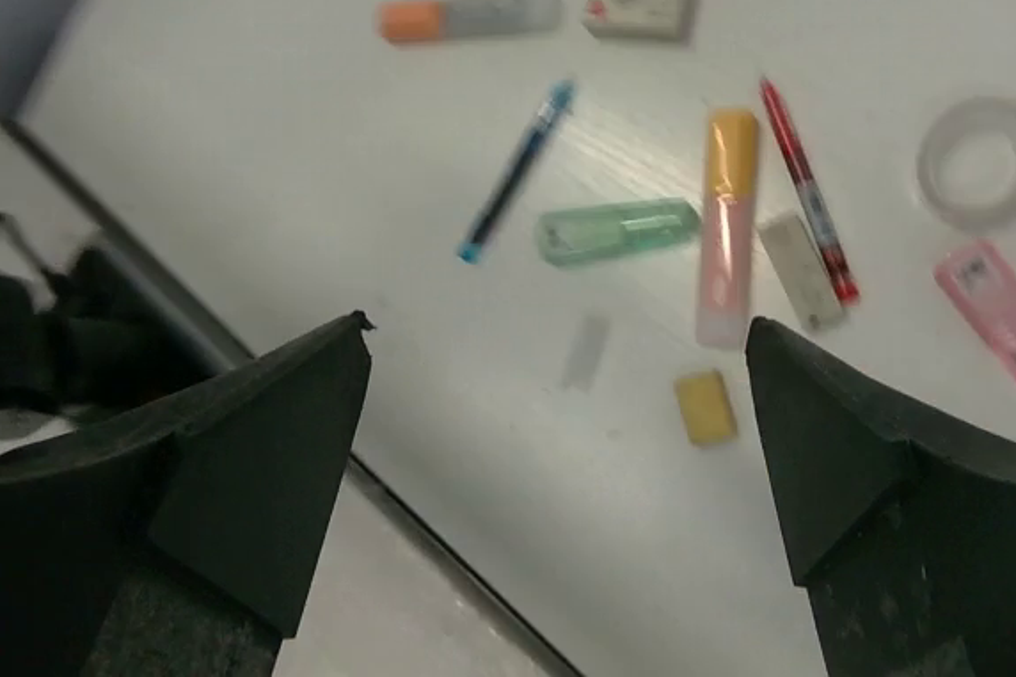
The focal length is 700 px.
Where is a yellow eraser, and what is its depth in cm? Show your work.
Pixel: (702, 397)
Edge pixels: (697, 375), (715, 442)
Span in pixels = √((715 − 697)² + (442 − 375)²) = 69 px
Real span ≈ 3.2 cm
Distance from the camera = focal length × real span / span in pixels = 700 × 3.2 / 69 = 32.5 cm
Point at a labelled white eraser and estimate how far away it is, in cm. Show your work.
Pixel: (627, 2)
Edge pixels: (587, 2), (692, 7)
Span in pixels = √((692 − 587)² + (7 − 2)²) = 105 px
Real span ≈ 5.7 cm
Distance from the camera = focal length × real span / span in pixels = 700 × 5.7 / 105 = 38.0 cm
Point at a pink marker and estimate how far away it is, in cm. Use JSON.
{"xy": [976, 276], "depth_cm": 29.9}
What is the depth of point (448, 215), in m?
0.413
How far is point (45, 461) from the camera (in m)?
0.074
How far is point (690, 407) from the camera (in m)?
0.338
